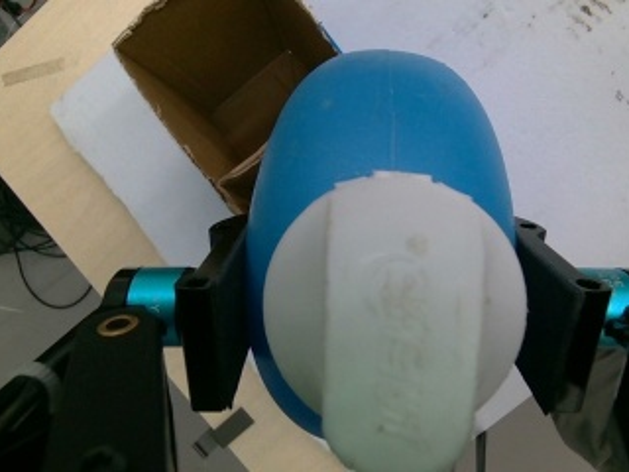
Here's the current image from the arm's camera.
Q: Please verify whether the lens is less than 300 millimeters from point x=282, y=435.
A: No.
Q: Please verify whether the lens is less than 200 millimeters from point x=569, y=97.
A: No.
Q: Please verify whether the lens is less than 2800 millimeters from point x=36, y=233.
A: Yes.
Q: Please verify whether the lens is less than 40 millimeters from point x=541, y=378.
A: No.
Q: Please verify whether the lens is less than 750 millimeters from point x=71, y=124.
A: Yes.
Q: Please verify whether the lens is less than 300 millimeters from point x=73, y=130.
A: No.
